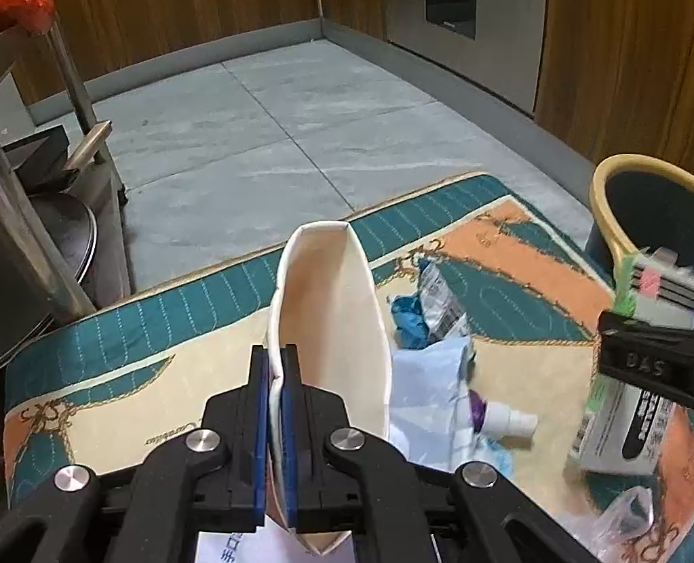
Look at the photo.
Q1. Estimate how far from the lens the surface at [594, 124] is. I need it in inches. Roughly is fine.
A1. 25 inches or so.

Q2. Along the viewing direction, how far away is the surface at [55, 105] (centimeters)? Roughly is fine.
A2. Estimated at 116 centimeters.

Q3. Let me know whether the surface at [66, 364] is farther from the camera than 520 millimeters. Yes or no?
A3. no

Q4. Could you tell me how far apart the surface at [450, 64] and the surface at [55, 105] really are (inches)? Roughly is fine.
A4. They're about 53 inches apart.

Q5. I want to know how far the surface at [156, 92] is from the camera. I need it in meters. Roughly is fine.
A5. 1.23 meters, roughly.

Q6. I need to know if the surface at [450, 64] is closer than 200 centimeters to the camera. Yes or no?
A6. yes

